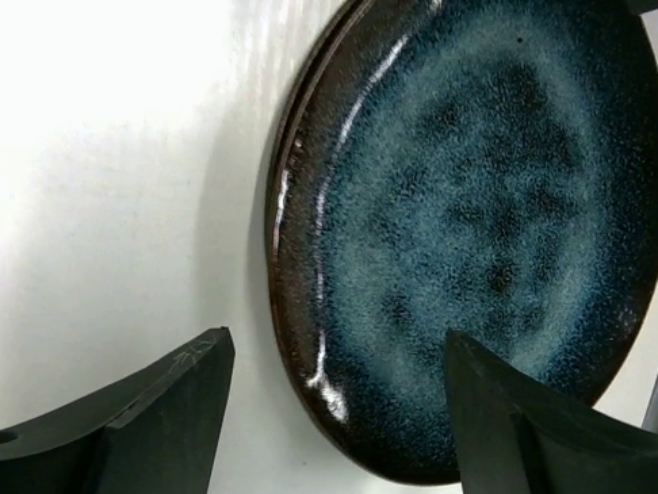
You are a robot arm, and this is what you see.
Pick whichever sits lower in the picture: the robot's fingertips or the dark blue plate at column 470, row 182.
the robot's fingertips
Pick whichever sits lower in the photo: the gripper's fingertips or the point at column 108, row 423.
the point at column 108, row 423
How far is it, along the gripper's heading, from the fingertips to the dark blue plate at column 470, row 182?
6.6 cm
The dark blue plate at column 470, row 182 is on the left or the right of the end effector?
right
